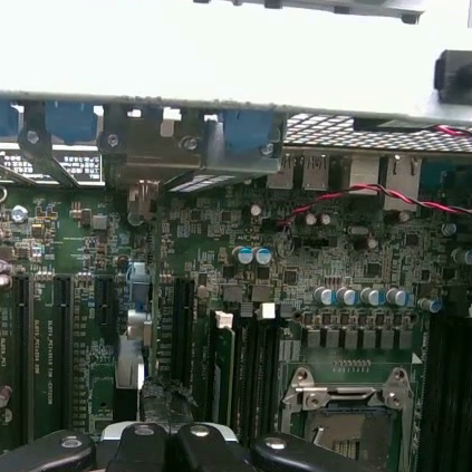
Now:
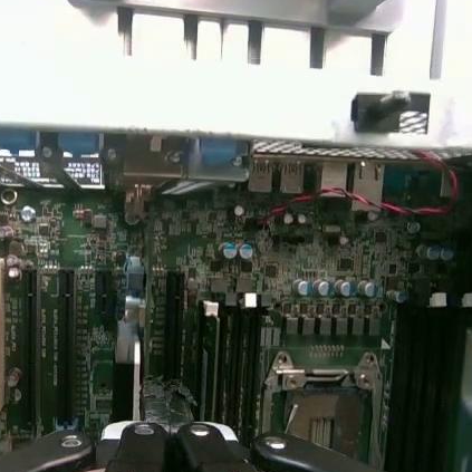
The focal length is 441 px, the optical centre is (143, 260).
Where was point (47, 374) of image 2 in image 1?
[41, 392]
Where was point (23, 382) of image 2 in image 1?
[15, 401]
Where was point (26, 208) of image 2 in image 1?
[17, 207]
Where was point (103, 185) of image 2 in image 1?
[103, 182]
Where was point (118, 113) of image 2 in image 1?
[122, 75]
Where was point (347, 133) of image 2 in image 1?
[429, 104]
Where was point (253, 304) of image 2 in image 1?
[272, 314]
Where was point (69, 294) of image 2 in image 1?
[65, 303]
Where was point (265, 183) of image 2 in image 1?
[285, 179]
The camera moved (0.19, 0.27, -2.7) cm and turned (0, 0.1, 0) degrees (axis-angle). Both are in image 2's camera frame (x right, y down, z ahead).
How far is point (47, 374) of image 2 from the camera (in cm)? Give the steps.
Match in image 1: (41, 392)
Lens distortion: small
Corrected for the turn = (41, 392) rotated by (0, -0.1, 0) degrees = (40, 392)
Parallax in y = 392 - 374 = 18 px
Pixels from centre = 392 - 260 = 132 px
Depth = (focal length * move down - pixels from centre * move ahead) / parallax = (441 * 0.27 - 132 * (-2.7)) / 18 = (119.07 - (-356.4)) / 18 = 475.47 / 18 = 26.4 cm
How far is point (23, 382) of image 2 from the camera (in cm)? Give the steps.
Match in image 1: (15, 401)
Lens distortion: small
Corrected for the turn = (15, 401) rotated by (0, -0.1, 0) degrees = (14, 401)
Parallax in y = 401 - 382 = 19 px
Pixels from centre = 401 - 260 = 141 px
Depth = (focal length * move down - pixels from centre * move ahead) / parallax = (441 * 0.27 - 141 * (-2.7)) / 19 = (119.07 - (-380.7)) / 19 = 499.77 / 19 = 26.3 cm
